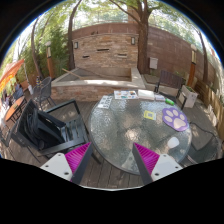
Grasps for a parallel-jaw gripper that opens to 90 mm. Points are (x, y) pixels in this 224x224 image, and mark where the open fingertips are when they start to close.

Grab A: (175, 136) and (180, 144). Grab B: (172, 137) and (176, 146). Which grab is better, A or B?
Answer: B

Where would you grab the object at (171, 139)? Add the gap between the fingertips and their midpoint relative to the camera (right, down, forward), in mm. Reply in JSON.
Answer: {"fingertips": [[170, 137], [175, 148]], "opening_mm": 84, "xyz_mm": [357, 184, 397]}

